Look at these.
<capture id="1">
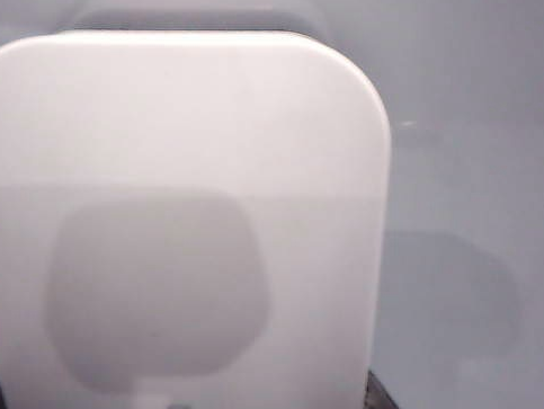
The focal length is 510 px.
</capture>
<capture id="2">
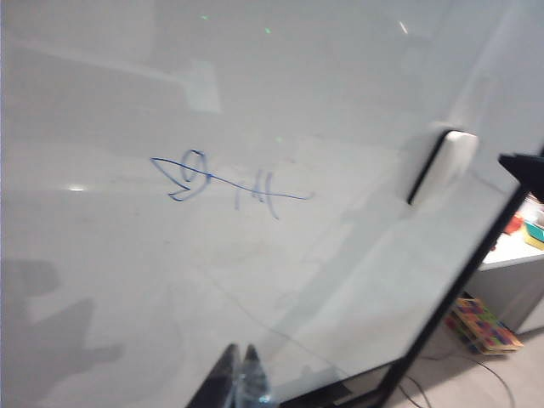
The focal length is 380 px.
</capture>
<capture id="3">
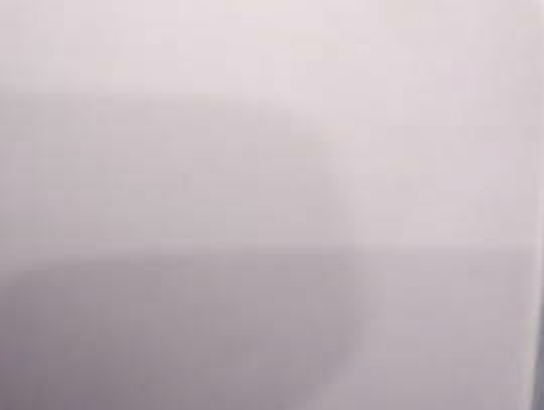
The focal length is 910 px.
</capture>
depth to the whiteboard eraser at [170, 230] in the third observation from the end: 7.6 cm
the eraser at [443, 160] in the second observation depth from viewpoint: 54.2 cm
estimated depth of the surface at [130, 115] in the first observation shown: 7.0 cm
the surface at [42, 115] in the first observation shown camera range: 6.9 cm
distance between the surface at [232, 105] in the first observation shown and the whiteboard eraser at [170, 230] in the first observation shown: 2.1 cm
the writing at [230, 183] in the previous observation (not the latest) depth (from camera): 39.3 cm
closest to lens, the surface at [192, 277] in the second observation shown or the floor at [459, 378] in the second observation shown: the surface at [192, 277] in the second observation shown
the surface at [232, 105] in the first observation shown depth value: 7.1 cm
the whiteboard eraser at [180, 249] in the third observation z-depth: 7.8 cm
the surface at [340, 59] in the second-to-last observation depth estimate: 38.5 cm
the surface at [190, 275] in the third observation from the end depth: 7.9 cm
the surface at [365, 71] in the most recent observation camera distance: 7.3 cm
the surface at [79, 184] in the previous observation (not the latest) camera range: 31.6 cm
